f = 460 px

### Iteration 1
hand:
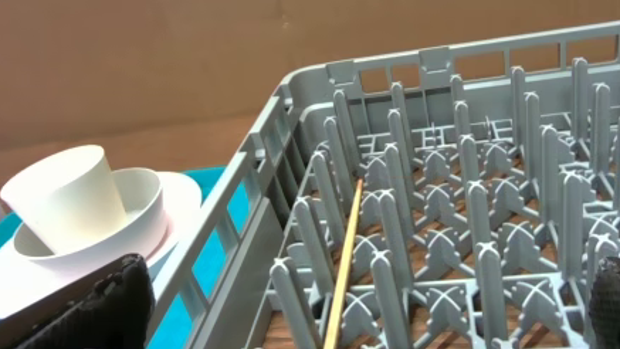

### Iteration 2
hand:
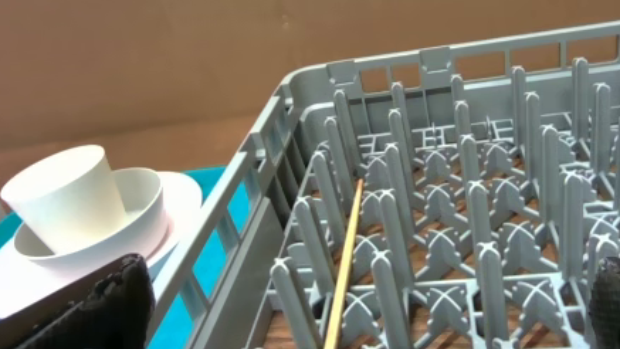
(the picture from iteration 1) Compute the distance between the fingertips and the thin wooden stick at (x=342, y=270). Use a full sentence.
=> The straight-line distance between the gripper tips and the thin wooden stick at (x=342, y=270) is 227 mm.
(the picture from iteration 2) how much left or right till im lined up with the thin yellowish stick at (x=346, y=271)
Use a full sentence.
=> The lateral shift required before the jaws line up with the thin yellowish stick at (x=346, y=271) is 16 mm to the left.
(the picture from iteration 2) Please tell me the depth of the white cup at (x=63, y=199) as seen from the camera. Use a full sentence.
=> As far as I can tell, the white cup at (x=63, y=199) is 356 mm from the camera.
